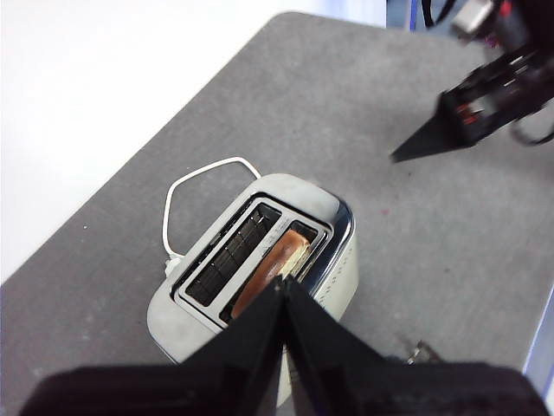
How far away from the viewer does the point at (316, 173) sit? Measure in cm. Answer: 72.2
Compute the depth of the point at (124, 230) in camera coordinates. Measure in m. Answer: 0.734
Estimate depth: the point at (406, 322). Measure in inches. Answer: 21.5
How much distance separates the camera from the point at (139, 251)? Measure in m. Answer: 0.700
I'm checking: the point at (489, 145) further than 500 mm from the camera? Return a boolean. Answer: true
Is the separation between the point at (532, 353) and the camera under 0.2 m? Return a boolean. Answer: false
